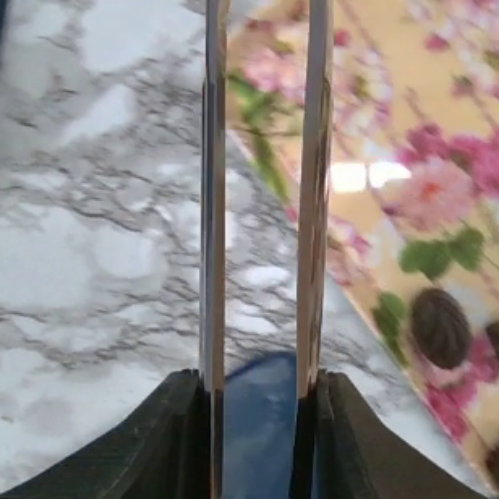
Would you need to subtract from the floral tray @ (469, 102)'s x-coordinate to reach the centre's x?
Yes.
To put the floral tray @ (469, 102) dead centre, is aiming the camera a bit more to the left the correct fix?
No.
